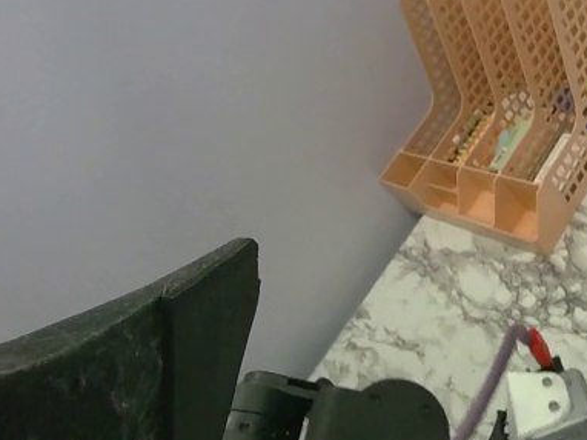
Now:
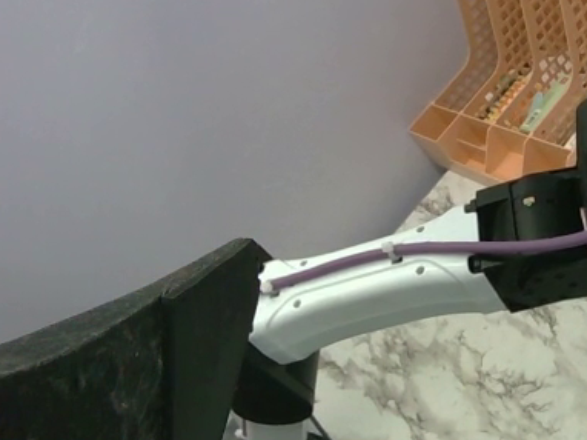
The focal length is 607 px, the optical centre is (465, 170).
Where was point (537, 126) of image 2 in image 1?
[504, 164]
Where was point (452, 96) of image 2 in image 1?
[420, 141]
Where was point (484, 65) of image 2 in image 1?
[449, 108]
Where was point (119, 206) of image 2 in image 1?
[90, 286]
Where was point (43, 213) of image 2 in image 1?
[11, 301]
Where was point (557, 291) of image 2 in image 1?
moved
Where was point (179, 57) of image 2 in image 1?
[141, 131]
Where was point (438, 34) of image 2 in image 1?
[400, 82]
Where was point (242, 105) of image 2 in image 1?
[209, 171]
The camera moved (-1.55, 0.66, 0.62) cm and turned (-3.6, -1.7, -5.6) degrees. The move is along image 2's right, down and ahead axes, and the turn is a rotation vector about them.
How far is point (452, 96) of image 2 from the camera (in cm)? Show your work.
Same point in image 1: (420, 141)
Lens distortion: small
With the camera's turn undone = (420, 141) rotated by (3.6, 1.7, 5.6) degrees = (443, 99)
Parallax in x = 443 - 452 = -9 px, too small to triangulate
Estimated depth: about 104.4 cm
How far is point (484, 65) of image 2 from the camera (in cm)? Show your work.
Same point in image 1: (449, 108)
Lens distortion: small
With the camera's turn undone = (449, 108) rotated by (3.6, 1.7, 5.6) degrees = (475, 69)
Parallax in x = 475 - 484 = -9 px, too small to triangulate
Estimated depth: about 106.8 cm
